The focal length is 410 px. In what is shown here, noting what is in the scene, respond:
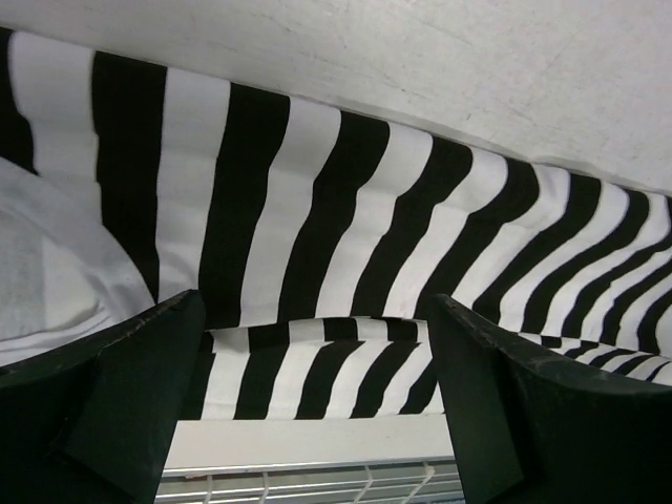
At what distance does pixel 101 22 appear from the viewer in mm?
120

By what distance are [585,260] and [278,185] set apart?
187 millimetres

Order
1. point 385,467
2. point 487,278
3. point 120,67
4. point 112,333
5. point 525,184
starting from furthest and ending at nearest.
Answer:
point 385,467
point 487,278
point 525,184
point 120,67
point 112,333

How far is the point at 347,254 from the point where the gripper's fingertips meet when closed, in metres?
0.05

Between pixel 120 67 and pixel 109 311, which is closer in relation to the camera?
pixel 120 67

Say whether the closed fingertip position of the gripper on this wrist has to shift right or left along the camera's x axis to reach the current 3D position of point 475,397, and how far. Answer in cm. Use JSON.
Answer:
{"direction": "right", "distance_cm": 4.2}

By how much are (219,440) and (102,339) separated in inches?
8.32

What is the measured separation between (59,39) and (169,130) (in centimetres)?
3.8

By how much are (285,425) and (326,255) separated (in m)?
0.15

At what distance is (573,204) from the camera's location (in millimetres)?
196

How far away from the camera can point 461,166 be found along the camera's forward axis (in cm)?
16.7

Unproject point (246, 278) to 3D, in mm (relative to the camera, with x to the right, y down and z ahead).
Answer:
(-37, 10, 187)

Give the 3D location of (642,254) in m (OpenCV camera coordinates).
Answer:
(0.189, -0.001, 0.245)

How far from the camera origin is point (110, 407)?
0.296 ft

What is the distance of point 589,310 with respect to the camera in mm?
273

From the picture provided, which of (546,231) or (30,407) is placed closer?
(30,407)

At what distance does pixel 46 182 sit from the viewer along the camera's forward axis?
145mm

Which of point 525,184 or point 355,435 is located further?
point 355,435

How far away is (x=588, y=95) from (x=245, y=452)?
0.30m

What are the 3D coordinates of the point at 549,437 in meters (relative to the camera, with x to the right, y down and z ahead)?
(0.037, 0.030, 0.067)

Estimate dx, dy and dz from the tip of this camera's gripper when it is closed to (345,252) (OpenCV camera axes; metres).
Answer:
(0.014, -0.018, 0.047)

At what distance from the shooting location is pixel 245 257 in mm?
181

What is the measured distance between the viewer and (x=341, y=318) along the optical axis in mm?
218

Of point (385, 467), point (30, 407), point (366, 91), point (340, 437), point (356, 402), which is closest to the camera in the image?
point (30, 407)

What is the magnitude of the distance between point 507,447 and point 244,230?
125 mm

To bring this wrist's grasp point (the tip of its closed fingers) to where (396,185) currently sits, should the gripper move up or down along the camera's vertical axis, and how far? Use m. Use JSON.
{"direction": "up", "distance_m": 0.046}

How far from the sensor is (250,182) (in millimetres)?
157
